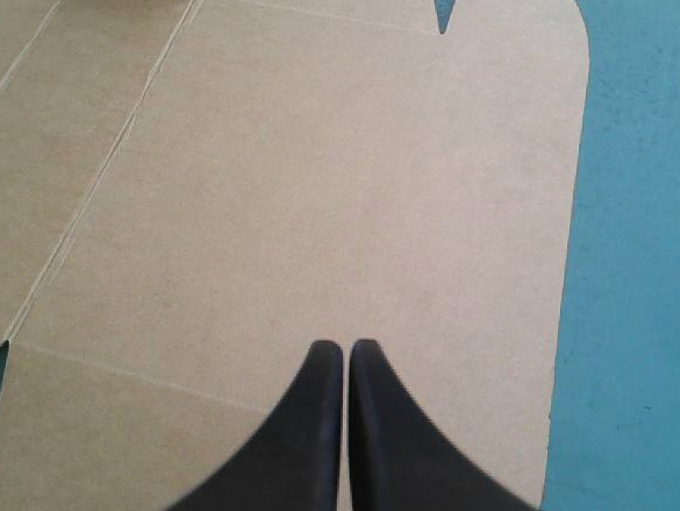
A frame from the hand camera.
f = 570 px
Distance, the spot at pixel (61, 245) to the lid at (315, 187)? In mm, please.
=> Approximately 150 millimetres.
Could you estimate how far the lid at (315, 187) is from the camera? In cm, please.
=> Approximately 34.8 centimetres.
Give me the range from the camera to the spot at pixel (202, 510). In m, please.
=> Approximately 0.065 metres.
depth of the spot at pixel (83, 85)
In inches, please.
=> Approximately 15.0 inches.
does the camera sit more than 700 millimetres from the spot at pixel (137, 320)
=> No.
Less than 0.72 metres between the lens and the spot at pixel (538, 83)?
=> Yes.
